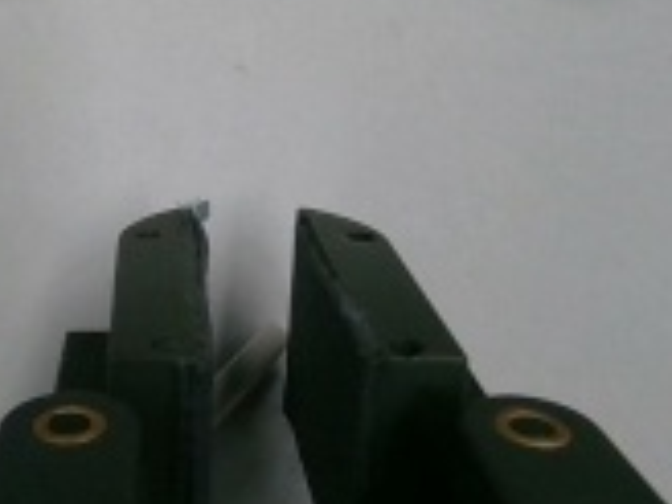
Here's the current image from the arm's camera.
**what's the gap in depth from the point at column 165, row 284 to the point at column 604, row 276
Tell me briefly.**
My estimate is 4.9 centimeters.

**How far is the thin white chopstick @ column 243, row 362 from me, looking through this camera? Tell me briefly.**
It's 9.9 centimeters away.

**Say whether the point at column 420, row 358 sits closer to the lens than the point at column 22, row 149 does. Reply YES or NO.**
YES

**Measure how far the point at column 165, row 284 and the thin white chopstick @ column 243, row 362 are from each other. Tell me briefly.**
approx 2.0 centimeters

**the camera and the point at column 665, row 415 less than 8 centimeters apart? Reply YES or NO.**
NO

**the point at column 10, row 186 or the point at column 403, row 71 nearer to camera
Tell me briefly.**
The point at column 10, row 186 is closer to the camera.

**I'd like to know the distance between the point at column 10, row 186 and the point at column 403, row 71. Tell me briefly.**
6.0 centimeters or so.

